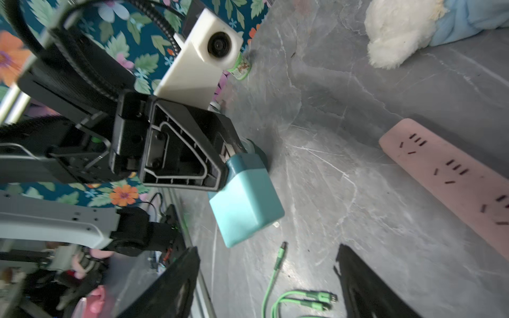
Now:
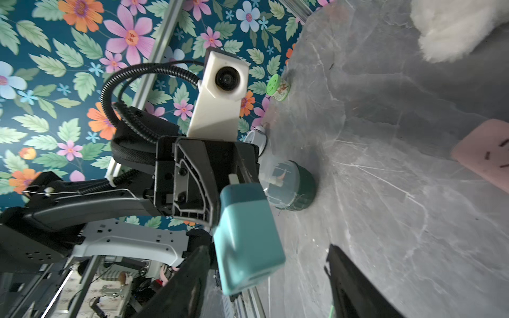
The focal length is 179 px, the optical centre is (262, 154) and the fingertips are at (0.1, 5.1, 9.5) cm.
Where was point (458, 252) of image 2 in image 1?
[373, 218]
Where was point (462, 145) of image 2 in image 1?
[386, 136]
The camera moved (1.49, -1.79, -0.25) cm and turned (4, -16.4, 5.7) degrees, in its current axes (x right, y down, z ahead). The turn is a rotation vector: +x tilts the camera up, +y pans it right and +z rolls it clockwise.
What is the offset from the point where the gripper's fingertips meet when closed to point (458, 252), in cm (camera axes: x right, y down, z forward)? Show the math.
Match in image 1: (373, 218)
Lens distortion: small, but non-square pixels can throw off triangulation
Estimated depth ~ 17.5 cm
Right of the camera ~ 19.3 cm
Down from the camera ~ 9.0 cm
From the fingertips = (right, down, depth) - fingertips = (19.3, 9.0, 17.5) - (0.1, 5.1, 9.5) = (19.2, 3.9, 8.0) cm
Between the fingers? no
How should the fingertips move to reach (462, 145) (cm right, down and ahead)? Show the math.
Match in image 1: (386, 136)
Lens distortion: small
Corrected for the turn = (386, 136) rotated by (-4, 16.4, -5.7) degrees = (479, 126)
Disparity in y = 126 - 145 = -19 px
Pixels from centre = 126 - 154 = -28 px
Depth = (focal length * move down - pixels from centre * move ahead) / disparity = (179 * (-1.79) - (-28) * (-0.25)) / (-19) = (-320.41 - 7) / (-19) = -327.41 / (-19) = 17.2 cm
Right of the camera = (x - centre x) * depth / focal length = (462 - 262) * 17.2 / 179 = 19.2 cm
Down from the camera = (y - centre y) * depth / focal length = (145 - 154) * 17.2 / 179 = -0.9 cm
From the fingertips = (right, down, depth) - fingertips = (19.2, -0.9, 17.2) - (0.1, 5.1, 9.5) = (19.1, -6.0, 7.7) cm
Between the fingers? no
